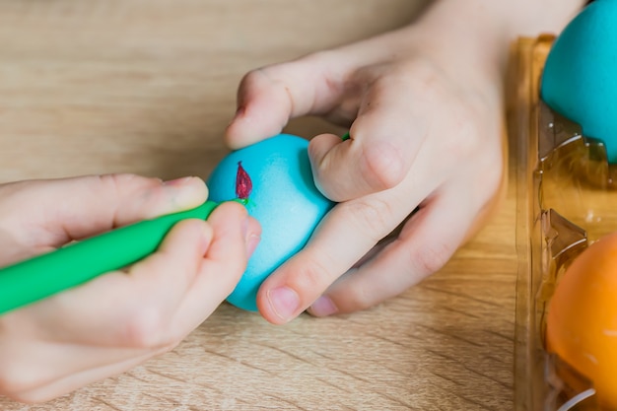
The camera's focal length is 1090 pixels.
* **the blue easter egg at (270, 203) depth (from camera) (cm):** 28
